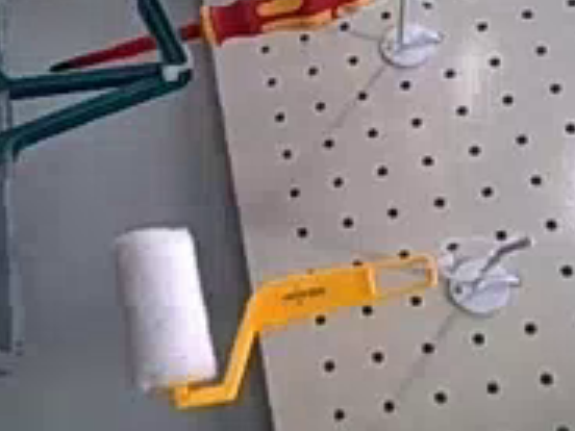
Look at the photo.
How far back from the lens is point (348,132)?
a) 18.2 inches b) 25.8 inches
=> a
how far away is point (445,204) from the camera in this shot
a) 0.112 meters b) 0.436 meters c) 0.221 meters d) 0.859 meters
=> b
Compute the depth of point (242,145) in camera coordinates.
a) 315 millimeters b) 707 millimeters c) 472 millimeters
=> c
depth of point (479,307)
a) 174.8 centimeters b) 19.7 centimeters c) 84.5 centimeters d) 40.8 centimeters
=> d
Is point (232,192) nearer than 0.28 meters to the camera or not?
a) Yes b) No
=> b
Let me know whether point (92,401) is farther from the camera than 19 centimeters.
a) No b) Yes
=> b
